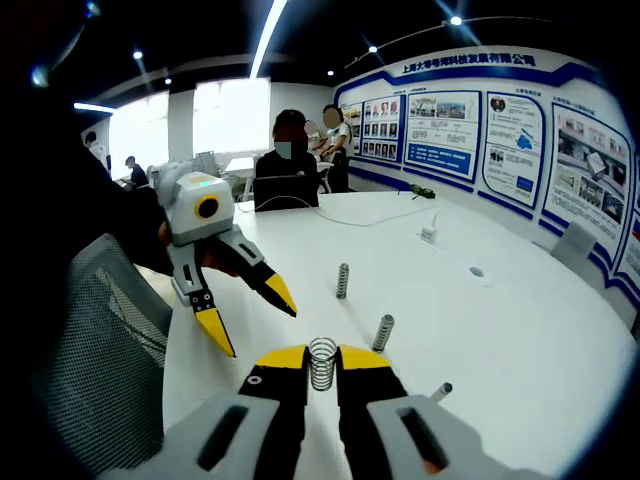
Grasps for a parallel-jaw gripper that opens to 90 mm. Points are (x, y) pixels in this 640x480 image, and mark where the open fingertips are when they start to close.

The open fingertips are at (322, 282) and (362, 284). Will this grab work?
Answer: Yes

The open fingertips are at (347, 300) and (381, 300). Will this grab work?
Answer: No

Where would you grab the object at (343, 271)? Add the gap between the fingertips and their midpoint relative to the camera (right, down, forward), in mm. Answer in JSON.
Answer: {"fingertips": [[326, 282], [358, 283]], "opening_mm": 48, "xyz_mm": [29, 53, 312]}

